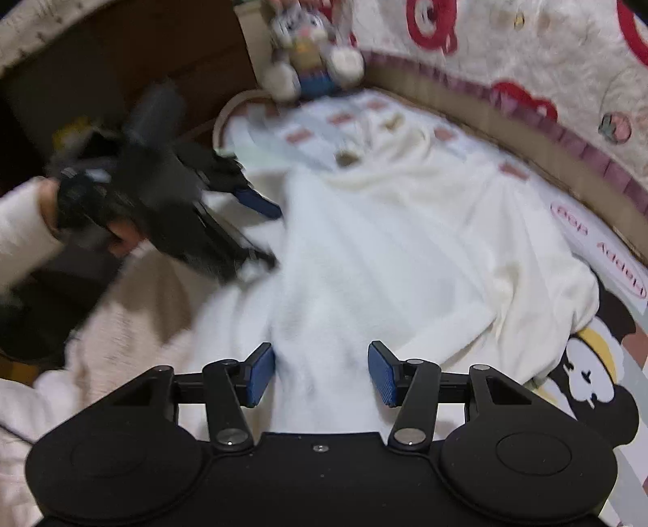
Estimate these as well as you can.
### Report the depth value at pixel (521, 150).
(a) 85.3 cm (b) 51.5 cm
b

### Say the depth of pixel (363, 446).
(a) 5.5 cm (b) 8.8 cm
a

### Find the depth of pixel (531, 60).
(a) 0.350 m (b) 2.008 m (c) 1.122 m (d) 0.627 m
a

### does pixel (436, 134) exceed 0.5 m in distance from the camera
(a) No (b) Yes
b

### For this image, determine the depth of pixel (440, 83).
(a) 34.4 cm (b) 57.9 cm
b

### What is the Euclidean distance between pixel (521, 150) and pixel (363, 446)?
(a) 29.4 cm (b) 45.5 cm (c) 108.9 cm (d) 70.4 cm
d

